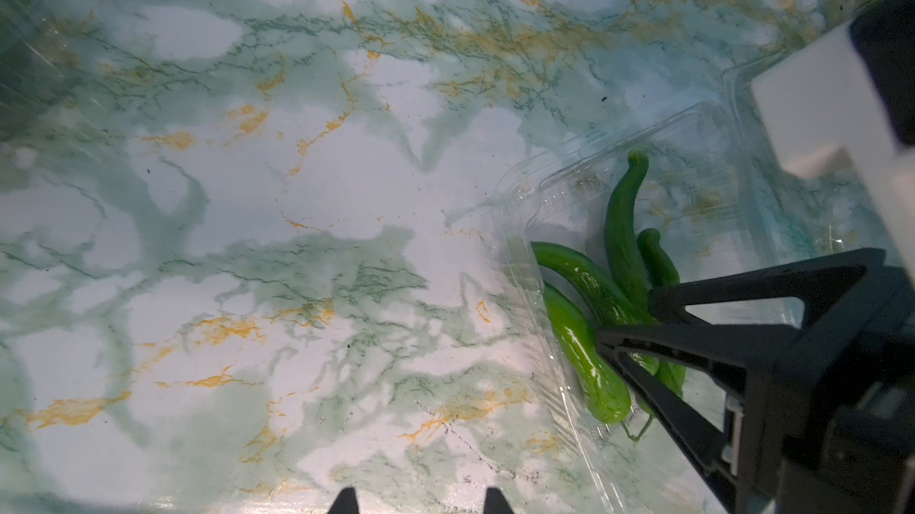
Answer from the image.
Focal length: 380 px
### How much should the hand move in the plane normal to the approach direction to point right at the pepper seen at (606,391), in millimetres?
In the tool frame, pointing the fingers straight at the pepper seen at (606,391) calls for a shift of 103 millimetres to the right and 46 millimetres down.

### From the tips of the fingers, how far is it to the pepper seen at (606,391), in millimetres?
Distance is 148 millimetres.

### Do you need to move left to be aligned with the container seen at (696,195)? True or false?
false

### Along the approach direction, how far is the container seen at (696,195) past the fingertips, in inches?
About 7.1 inches.

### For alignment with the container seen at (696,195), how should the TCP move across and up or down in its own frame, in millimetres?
Shift 182 millimetres to the right and 32 millimetres up.

